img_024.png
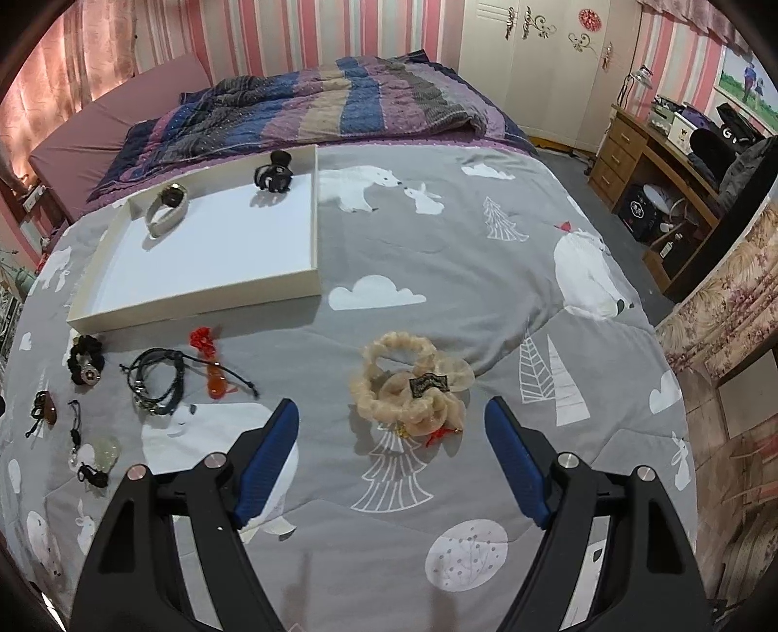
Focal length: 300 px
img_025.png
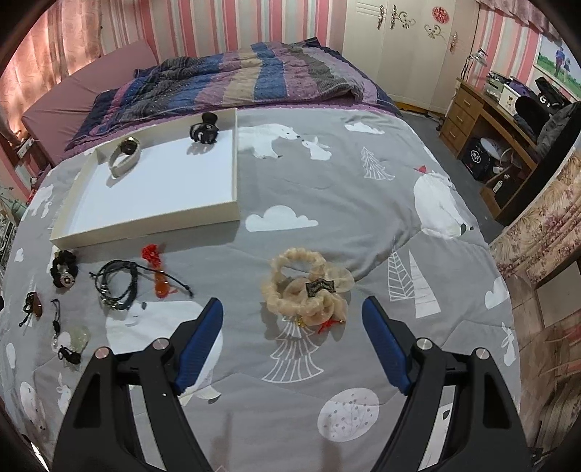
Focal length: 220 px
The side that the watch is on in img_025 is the left.
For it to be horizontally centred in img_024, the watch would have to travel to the right.
